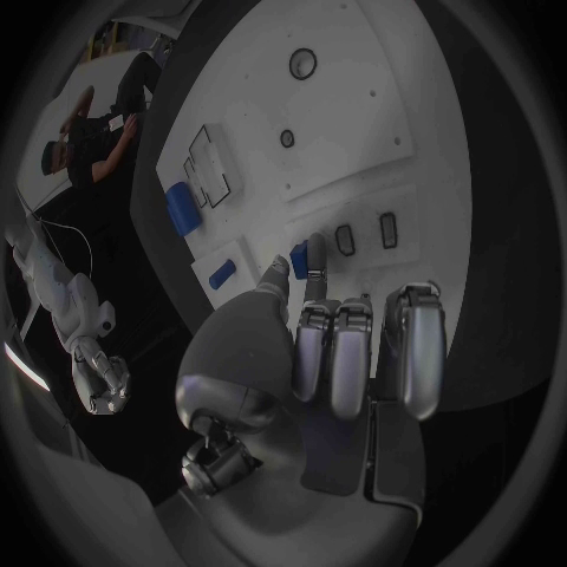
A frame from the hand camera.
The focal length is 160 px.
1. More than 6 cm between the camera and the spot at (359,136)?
Yes.
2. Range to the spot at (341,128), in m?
About 0.090 m.
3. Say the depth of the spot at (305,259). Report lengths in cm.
About 13.5 cm.
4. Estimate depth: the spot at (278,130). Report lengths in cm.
About 11.1 cm.
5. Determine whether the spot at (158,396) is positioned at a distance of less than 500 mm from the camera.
No.
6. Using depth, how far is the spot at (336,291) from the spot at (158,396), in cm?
About 116.6 cm.
